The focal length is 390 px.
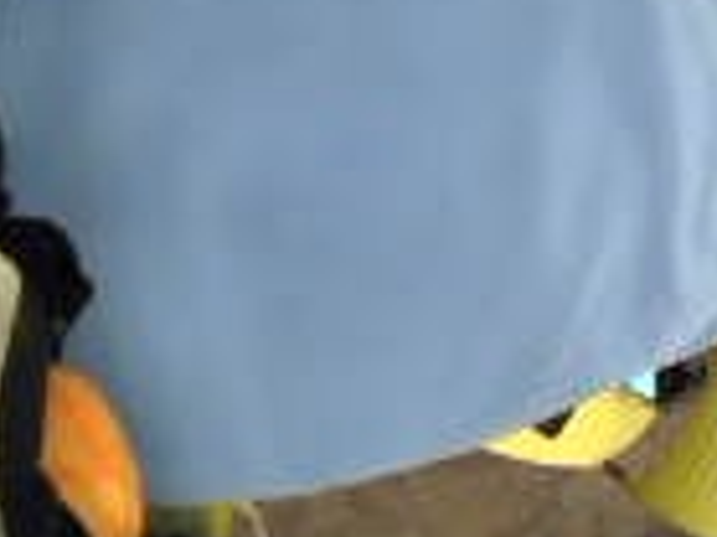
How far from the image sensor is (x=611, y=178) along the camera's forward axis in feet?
0.573

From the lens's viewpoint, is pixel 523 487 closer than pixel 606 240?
No

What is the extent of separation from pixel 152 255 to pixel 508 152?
15.7 cm

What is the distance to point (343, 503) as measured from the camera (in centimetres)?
114.3

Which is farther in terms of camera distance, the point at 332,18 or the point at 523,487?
the point at 523,487

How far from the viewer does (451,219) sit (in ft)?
0.551

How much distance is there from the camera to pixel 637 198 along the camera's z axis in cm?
18.0

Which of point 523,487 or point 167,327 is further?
point 523,487

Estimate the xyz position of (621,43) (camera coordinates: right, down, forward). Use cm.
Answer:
(14.1, -12.4, 15.7)

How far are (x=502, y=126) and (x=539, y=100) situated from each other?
0.025 meters

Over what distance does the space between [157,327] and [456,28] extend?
0.592ft

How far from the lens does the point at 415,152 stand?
16.0cm

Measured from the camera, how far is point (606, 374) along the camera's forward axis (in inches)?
8.13

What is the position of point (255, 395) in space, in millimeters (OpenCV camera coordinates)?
(-45, 53, 167)

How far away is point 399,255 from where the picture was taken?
16.7cm

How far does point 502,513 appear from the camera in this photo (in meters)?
1.224

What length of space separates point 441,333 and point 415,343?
1.3 centimetres

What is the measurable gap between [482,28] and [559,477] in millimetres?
1528

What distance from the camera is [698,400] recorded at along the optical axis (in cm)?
54.5

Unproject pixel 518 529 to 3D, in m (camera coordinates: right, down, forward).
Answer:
(0.503, 1.007, 1.254)

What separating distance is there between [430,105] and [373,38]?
38 millimetres
